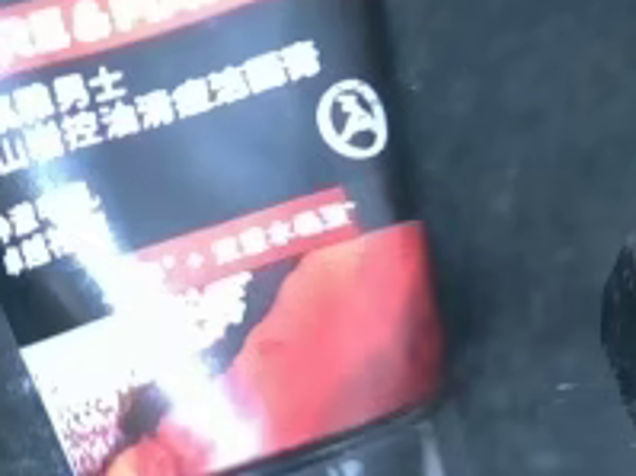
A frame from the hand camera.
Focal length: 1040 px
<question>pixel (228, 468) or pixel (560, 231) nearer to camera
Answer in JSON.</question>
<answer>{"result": "pixel (228, 468)"}</answer>
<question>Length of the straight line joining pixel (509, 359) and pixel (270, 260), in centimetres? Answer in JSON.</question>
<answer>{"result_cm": 6.5}</answer>
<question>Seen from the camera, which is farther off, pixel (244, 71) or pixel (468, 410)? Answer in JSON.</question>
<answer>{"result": "pixel (468, 410)"}</answer>
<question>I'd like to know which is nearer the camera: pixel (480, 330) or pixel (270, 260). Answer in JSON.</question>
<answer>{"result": "pixel (270, 260)"}</answer>
